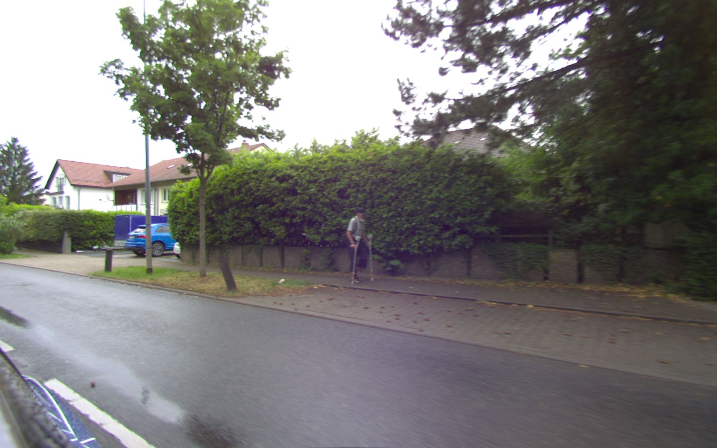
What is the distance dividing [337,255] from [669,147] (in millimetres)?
7430

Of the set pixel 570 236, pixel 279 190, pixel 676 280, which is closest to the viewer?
pixel 676 280

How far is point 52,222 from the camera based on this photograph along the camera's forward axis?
22783 millimetres

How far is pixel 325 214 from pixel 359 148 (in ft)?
6.45

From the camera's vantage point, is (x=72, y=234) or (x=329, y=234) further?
(x=72, y=234)

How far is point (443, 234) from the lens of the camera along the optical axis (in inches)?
335

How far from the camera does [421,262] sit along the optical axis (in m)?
9.04

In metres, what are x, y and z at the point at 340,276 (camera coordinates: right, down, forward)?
(-0.32, 1.33, 9.51)

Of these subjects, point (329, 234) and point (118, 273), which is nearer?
point (329, 234)

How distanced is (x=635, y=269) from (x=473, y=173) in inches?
133

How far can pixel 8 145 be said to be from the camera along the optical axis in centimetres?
5310

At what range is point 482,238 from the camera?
27.6 feet

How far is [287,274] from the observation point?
10053 mm

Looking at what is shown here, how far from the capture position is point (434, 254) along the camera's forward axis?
29.0 feet

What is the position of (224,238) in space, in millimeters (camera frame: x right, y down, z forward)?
(-4496, 523, 13084)

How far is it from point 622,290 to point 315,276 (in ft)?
21.0

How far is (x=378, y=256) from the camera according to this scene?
358 inches

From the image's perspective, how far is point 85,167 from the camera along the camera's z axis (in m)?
52.3

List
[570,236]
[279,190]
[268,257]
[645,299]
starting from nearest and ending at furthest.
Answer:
[645,299] < [570,236] < [279,190] < [268,257]

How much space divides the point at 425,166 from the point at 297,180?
3912 mm

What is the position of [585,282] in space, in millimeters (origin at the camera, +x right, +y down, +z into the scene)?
(4319, 1077, 6909)

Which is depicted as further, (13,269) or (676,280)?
(13,269)

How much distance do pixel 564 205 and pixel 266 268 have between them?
8309mm
